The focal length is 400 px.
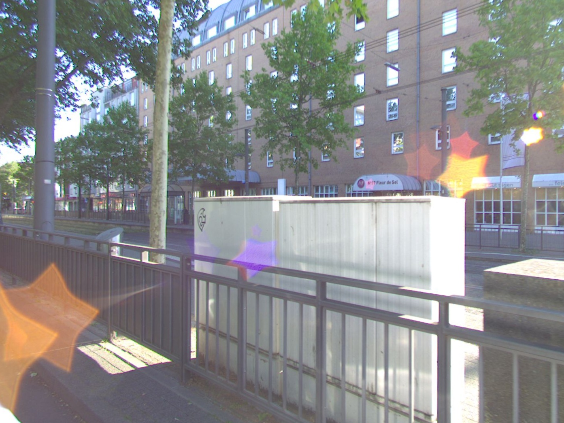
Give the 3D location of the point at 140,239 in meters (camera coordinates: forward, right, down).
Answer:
(22.64, -7.66, 1.44)

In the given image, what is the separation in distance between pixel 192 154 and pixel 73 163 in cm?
3048

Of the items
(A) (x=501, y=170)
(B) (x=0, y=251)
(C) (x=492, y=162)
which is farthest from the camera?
(C) (x=492, y=162)

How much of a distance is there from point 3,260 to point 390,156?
28.8 metres

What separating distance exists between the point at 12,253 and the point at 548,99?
13.9m

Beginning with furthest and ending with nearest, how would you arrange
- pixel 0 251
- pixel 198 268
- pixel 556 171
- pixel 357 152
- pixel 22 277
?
pixel 357 152
pixel 556 171
pixel 198 268
pixel 0 251
pixel 22 277

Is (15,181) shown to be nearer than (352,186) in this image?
No

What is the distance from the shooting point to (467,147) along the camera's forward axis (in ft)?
91.1

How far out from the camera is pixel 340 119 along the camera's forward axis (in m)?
19.5

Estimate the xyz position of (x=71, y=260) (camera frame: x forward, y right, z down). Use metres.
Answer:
(5.01, -2.50, 0.56)

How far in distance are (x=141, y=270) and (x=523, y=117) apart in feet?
43.5

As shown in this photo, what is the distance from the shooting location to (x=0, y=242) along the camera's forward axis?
814 cm

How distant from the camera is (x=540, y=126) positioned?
1115 cm

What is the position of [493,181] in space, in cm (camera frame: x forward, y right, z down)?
(2627, 1426, -199)

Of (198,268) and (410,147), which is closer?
(198,268)

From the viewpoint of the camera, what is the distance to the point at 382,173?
32.9m

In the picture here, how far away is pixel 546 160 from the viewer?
24106 millimetres

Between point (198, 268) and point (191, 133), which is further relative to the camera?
point (191, 133)

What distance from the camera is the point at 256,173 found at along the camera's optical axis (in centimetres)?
4514

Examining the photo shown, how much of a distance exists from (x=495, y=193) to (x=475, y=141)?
376 cm

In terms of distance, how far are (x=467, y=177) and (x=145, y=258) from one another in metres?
23.8

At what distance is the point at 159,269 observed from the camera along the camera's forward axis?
9.50 meters

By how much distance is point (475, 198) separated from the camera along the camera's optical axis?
27588 mm
